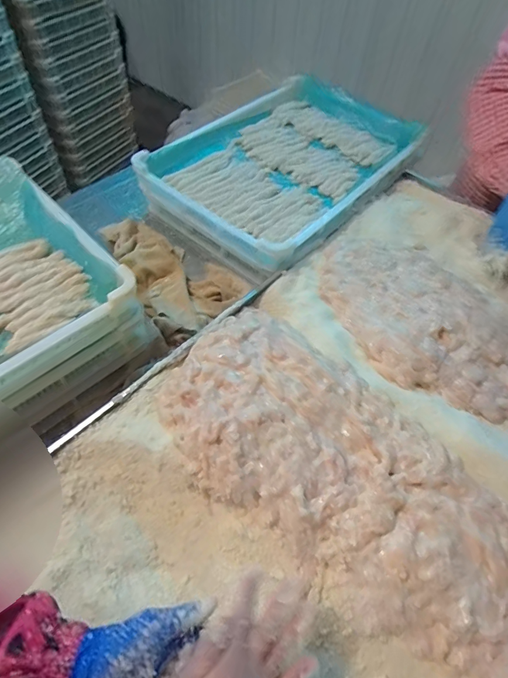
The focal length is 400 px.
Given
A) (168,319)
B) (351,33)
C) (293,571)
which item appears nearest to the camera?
(293,571)

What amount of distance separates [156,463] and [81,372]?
0.18m

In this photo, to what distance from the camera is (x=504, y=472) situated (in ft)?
1.68

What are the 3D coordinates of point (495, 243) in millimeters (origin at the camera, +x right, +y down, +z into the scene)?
(443, -177, 750)

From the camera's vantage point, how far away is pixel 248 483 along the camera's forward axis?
491 millimetres

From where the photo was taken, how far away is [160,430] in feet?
1.76

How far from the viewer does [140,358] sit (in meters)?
0.64

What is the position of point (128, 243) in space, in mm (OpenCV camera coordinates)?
(-250, -189, 792)

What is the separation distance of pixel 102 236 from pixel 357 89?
1723mm

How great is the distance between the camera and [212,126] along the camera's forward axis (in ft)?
3.05

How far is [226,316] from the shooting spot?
65.3 centimetres

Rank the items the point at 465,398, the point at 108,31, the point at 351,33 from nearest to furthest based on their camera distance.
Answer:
the point at 465,398, the point at 108,31, the point at 351,33

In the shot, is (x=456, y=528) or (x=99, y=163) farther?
(x=99, y=163)

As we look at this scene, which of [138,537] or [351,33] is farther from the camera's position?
[351,33]

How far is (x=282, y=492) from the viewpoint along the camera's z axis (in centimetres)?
48.4

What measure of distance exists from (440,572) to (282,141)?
0.90 meters

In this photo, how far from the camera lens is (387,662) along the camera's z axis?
44.1 cm

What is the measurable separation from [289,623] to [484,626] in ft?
0.72

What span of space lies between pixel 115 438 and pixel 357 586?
13.12 inches

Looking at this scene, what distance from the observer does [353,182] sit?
86.9 cm

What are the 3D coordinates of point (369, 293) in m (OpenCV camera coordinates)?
(0.190, -0.076, 0.671)

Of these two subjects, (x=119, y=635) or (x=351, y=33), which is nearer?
(x=119, y=635)

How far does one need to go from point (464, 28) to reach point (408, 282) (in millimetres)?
1620
